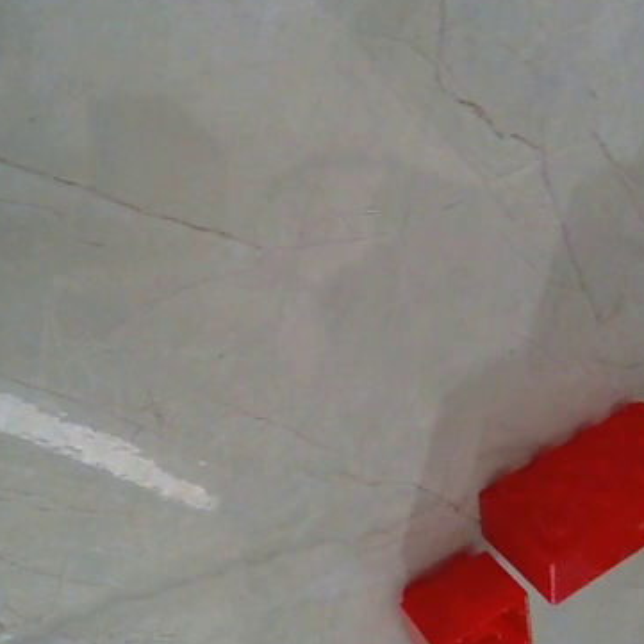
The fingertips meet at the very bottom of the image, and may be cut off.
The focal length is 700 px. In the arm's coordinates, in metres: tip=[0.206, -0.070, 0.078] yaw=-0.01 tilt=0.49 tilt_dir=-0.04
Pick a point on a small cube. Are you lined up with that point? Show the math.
Small cube: at (468, 627)
Going straight down, the gripper lands at: (166, 393)
Gap right in the picture ≈ 0.070 m
Gap up in the picture ≈ -0.082 m
Picture right, in the arm's axes = (cos(yaw), sin(yaw)) = (cos(-0.01), sin(-0.01)) = (1.000, -0.010)
Picture up, in the arm's axes = (-sin(yaw), cos(yaw)) = (0.010, 1.000)
Move = gap right × picture right + gap up × picture up = 0.070 × (1.000, -0.010) + (-0.082) × (0.010, 1.000) = (0.069, -0.083) m
Goal = tip + move = (0.206, -0.070) + (0.069, -0.083) = (0.275, -0.153) m
Distance to move = √(0.069² + (-0.083)²) = 0.108 m
Lined up (within 0.02 m)? 0.108 ≥ 0.02, so no
